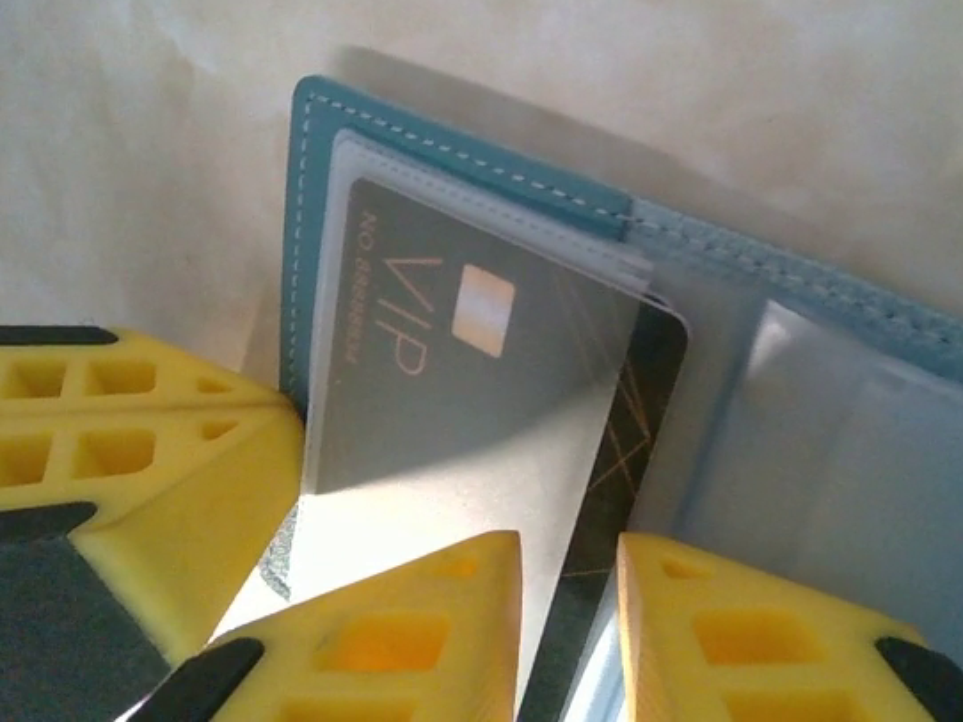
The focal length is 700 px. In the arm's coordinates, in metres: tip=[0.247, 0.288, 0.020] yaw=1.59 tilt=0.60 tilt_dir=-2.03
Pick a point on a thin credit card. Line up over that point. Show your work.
Thin credit card: pixel (480, 406)
Going straight down, the gripper lands at: (579, 561)
Error right in the picture ≈ -0.016 m
Error up in the picture ≈ 0.020 m
Picture right, in the arm's axes = (cos(yaw), sin(yaw)) = (cos(1.59), sin(1.59)) = (-0.019, 1.000)
Picture up, in the arm's axes = (-sin(yaw), cos(yaw)) = (-1.000, -0.019)
Move = error right * picture right + error up * picture up = -0.016 * (-0.019, 1.000) + 0.020 * (-1.000, -0.019) = (-0.020, -0.016) m
New position = tip + move = (0.247, 0.288) + (-0.020, -0.016) = (0.227, 0.272) m
Distance to move = sqrt((-0.020)^2 + (-0.016)^2) = 0.026 m
Lined up to begin with (within 0.02 m)? 0.026 >= 0.02, so no
